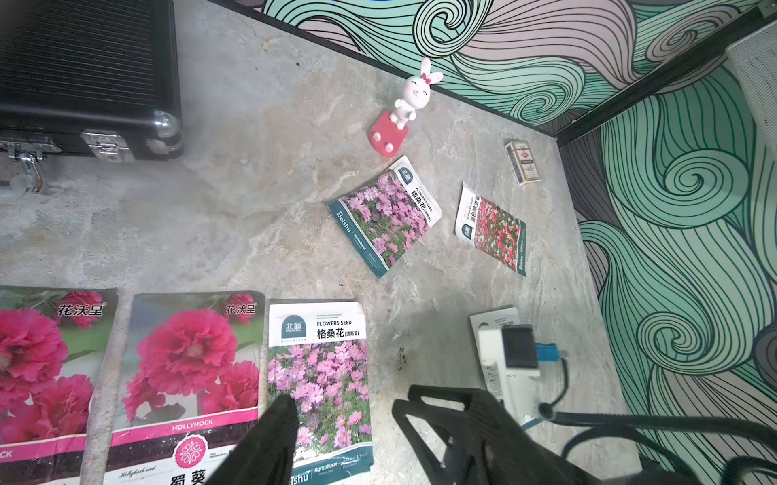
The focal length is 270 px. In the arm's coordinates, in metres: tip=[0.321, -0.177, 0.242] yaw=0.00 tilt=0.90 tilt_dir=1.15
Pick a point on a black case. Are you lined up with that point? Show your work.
Black case: pixel (90, 96)
Spot straight below the gripper: (286, 365)
Error right in the picture: about -0.182 m
Error up in the picture: about 0.198 m
Picture right, in the arm's axes = (cos(yaw), sin(yaw)) = (cos(0.00), sin(0.00)) = (1.000, 0.000)
Picture up, in the arm's axes = (-sin(yaw), cos(yaw)) = (0.000, 1.000)
Move = error right * picture right + error up * picture up = -0.182 * (1.000, 0.000) + 0.198 * (0.000, 1.000) = (-0.182, 0.198) m
Goal = tip + move = (0.321, -0.177) + (-0.182, 0.198) = (0.139, 0.021) m
Distance to move = sqrt((-0.182)^2 + 0.198^2) = 0.269 m
Lined up (within 0.02 m)? 0.269 >= 0.02, so no
